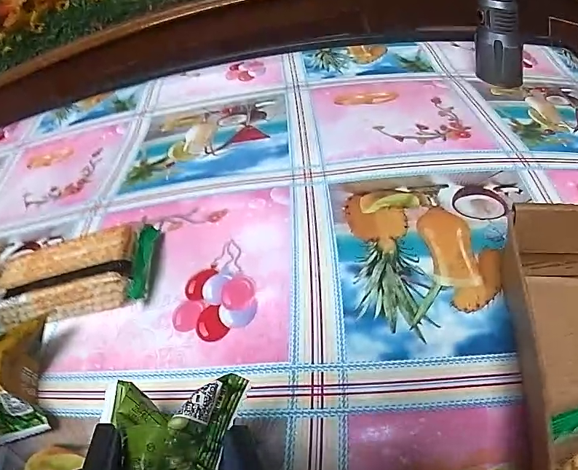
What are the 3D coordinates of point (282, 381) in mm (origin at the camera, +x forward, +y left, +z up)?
(168, 1, -56)

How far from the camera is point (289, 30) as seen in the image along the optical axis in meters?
1.087

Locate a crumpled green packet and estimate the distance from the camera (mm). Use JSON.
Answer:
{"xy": [185, 460], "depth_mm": 101}

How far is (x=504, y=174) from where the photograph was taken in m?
0.257

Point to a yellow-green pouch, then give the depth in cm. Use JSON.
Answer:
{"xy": [7, 387], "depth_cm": 15.3}

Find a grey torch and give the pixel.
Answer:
(499, 8)

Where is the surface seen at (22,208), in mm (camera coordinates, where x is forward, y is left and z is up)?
(324, 216, 30)

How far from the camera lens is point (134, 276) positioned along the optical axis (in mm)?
209

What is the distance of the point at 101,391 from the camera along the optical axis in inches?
6.80

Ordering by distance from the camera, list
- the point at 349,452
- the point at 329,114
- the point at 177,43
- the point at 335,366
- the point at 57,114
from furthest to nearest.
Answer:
the point at 177,43 > the point at 57,114 > the point at 329,114 > the point at 335,366 > the point at 349,452

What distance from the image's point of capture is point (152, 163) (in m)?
0.332

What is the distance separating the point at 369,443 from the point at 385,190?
152mm

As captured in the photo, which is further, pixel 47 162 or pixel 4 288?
pixel 47 162

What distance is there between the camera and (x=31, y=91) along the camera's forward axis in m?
1.066

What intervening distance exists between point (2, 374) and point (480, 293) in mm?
214

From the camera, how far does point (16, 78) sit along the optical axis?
3.357ft

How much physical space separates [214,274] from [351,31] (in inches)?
42.15

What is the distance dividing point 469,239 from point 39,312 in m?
0.224

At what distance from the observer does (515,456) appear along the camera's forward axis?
5.19 inches

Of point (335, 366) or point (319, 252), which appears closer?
point (335, 366)
